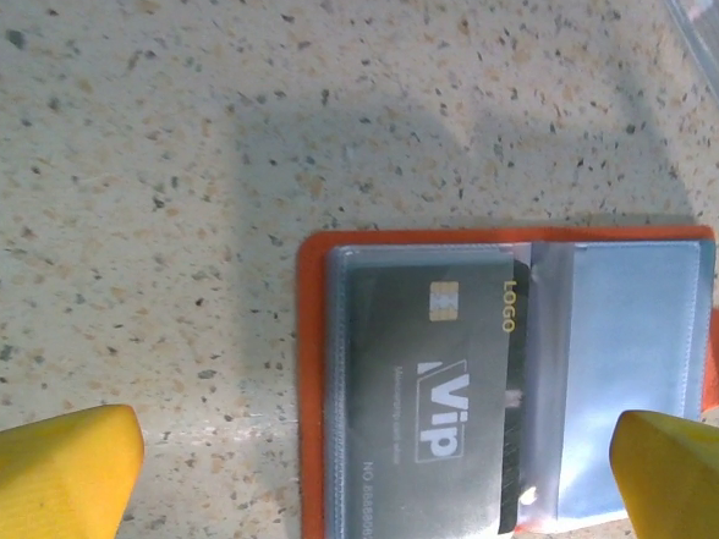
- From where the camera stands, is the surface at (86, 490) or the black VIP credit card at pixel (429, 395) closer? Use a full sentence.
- Of the surface at (86, 490) and the black VIP credit card at pixel (429, 395), the one in front from the camera's view is the surface at (86, 490).
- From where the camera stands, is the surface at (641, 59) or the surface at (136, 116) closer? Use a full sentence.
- Of the surface at (641, 59) and the surface at (136, 116), the one in front from the camera's view is the surface at (136, 116).
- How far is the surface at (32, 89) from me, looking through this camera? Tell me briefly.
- The surface at (32, 89) sits 11.2 cm from the camera.
